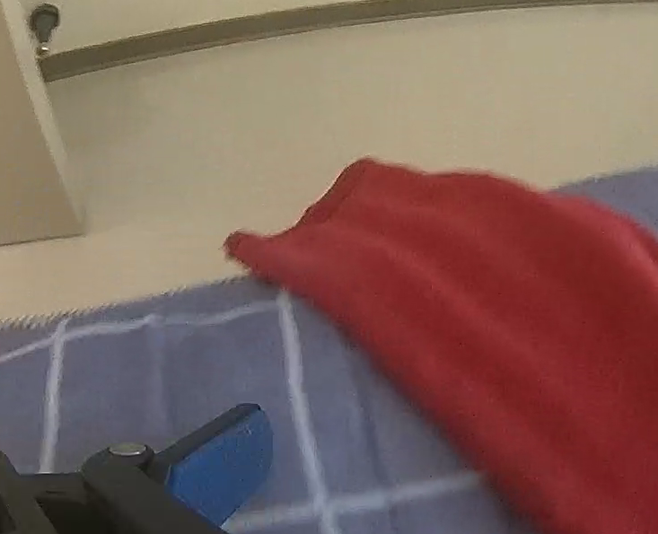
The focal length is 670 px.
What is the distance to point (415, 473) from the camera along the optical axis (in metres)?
0.175

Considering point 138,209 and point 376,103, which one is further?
point 376,103

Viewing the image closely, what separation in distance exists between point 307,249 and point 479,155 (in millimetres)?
778

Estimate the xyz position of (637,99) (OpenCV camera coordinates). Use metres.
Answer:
(0.515, -0.290, 1.037)

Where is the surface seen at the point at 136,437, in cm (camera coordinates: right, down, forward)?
(-5.3, 4.5, 17.3)

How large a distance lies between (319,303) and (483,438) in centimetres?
6.2

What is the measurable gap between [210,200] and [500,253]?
70.7cm

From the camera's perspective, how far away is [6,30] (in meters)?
0.517

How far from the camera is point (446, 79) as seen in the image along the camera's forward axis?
1.012m

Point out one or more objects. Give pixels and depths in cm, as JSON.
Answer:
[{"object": "blue checked quilt", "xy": [140, 378], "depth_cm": 18.3}]

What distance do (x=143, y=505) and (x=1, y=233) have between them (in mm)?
795

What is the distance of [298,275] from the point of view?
21.0cm

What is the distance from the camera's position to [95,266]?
817 mm

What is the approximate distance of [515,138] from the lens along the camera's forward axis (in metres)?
0.971

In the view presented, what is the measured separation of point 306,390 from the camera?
0.184 meters

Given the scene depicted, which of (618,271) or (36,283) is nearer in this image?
(618,271)

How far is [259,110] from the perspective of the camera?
0.955 m

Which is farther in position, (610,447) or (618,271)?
(618,271)
